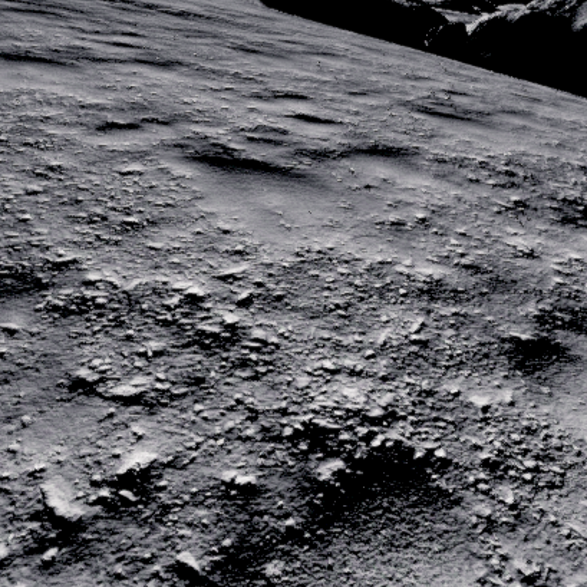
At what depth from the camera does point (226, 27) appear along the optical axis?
1053 cm

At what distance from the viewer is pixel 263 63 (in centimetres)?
792

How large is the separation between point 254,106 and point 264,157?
173 centimetres

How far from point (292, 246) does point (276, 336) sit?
0.92 meters

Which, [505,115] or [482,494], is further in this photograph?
[505,115]

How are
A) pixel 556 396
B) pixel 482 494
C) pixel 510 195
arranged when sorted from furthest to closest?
pixel 510 195, pixel 556 396, pixel 482 494

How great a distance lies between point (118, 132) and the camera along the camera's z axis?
4329 millimetres

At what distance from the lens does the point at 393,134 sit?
558cm

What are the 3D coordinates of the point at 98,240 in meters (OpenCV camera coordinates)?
(-1.20, -0.33, 2.83)

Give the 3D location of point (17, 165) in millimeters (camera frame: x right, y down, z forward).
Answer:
(-2099, -981, 3498)

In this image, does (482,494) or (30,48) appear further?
(30,48)

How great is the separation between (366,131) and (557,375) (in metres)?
3.98

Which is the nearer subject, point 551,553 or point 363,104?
point 551,553

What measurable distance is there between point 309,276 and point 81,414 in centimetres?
147

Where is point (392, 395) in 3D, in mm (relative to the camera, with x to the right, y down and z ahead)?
(457, 464, 2126)

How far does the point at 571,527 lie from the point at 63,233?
9.71 feet

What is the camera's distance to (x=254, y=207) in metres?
3.46

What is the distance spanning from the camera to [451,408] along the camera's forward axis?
2.11 metres

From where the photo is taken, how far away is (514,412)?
2.14 m

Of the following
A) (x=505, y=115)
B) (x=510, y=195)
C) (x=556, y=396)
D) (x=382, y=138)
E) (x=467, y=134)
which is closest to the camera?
(x=556, y=396)

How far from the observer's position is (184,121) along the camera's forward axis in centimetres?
485

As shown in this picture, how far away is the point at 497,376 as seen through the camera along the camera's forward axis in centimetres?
232

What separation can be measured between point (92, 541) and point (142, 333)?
0.96m
